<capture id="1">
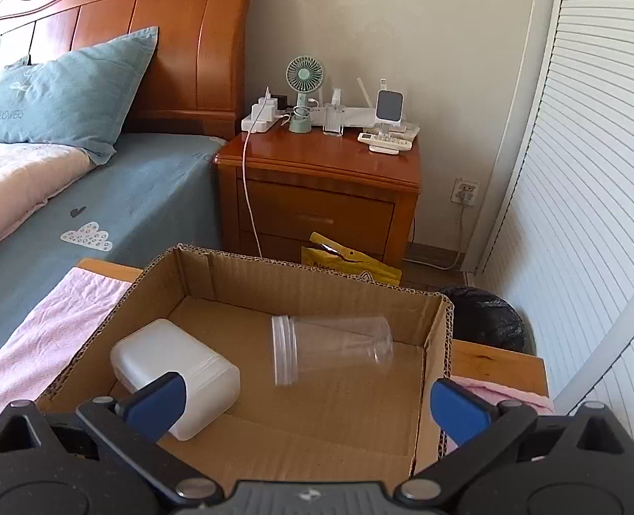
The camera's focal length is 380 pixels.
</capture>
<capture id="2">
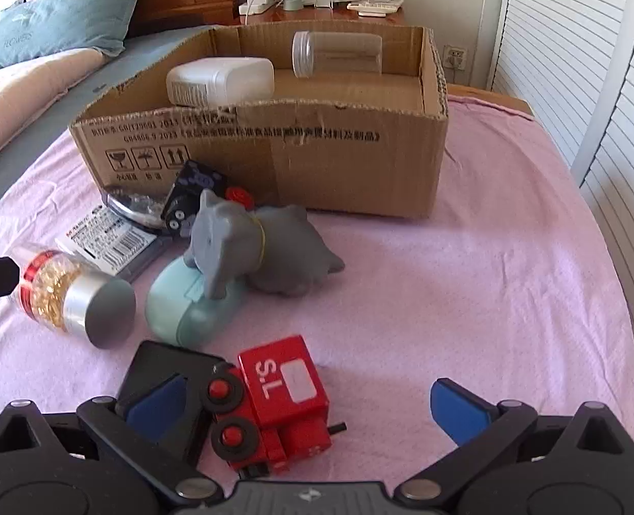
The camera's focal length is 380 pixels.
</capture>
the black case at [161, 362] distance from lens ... 173 mm
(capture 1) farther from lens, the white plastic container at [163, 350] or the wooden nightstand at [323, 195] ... the wooden nightstand
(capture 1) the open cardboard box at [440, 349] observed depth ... 265 mm
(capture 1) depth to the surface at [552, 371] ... 642 mm
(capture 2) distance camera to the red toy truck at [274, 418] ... 135 mm
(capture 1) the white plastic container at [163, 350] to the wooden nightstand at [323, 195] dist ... 657 mm
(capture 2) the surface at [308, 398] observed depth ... 141 mm
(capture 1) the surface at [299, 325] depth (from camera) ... 307 mm
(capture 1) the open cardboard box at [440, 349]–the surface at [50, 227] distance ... 729 mm
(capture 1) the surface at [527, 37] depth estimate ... 846 mm
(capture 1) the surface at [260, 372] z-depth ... 300 mm
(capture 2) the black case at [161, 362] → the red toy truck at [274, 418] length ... 73 mm
